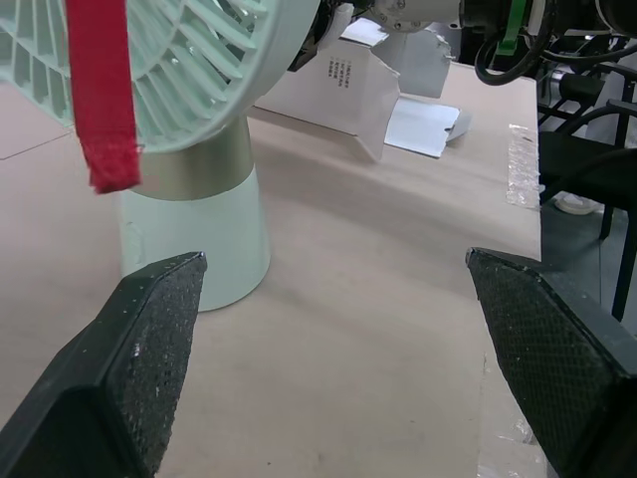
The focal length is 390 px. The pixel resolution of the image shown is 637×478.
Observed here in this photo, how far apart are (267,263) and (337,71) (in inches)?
8.84

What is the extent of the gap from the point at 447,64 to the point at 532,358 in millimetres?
468

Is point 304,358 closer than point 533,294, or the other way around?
point 533,294

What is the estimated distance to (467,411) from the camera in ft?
0.57

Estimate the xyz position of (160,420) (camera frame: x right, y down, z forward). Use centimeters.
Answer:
(-2.9, 3.4, 7.0)

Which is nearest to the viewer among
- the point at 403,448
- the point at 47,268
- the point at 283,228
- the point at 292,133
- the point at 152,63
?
the point at 152,63

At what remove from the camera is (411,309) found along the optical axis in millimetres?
220

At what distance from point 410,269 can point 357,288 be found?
4.1cm

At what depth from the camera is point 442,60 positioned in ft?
1.53

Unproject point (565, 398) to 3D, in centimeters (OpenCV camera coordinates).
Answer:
(4.2, 2.8, 6.5)

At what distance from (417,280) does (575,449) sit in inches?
7.00

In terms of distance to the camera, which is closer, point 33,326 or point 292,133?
point 33,326

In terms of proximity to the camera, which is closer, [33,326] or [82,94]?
[82,94]

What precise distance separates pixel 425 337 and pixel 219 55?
6.48 inches

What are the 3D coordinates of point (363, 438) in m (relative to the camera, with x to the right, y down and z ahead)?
(0.018, 0.083, 0.159)

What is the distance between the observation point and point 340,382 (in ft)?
0.58

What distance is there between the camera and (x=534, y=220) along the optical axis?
0.32m

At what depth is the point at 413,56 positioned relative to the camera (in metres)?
0.47

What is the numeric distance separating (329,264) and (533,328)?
0.17 meters

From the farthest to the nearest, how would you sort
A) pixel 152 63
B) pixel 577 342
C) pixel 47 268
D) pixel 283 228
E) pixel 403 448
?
pixel 283 228 > pixel 47 268 > pixel 403 448 > pixel 152 63 > pixel 577 342

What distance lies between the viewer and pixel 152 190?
17.6 cm

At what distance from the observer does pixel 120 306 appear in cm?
6.8

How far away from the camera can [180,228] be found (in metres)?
0.18
